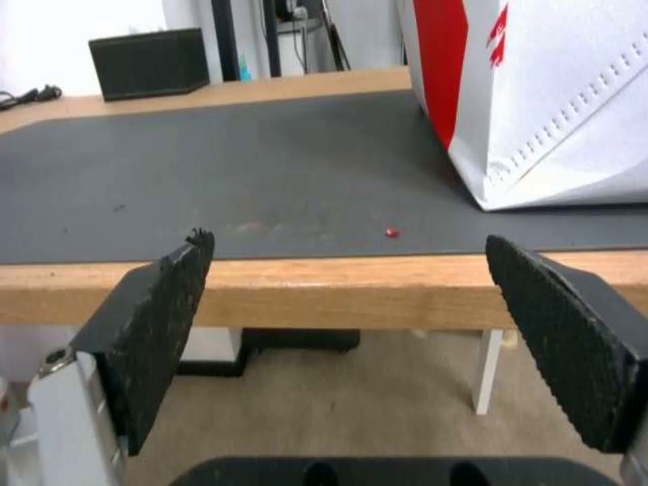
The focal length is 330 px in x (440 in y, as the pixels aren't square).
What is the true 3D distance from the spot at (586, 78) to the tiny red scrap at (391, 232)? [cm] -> 13
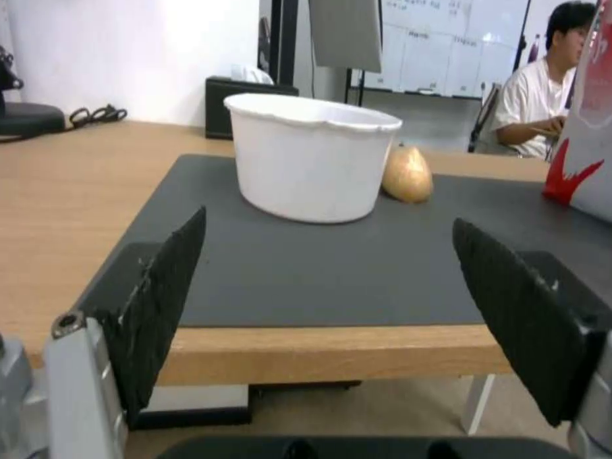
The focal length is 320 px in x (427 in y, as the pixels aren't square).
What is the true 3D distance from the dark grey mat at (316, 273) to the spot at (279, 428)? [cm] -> 94
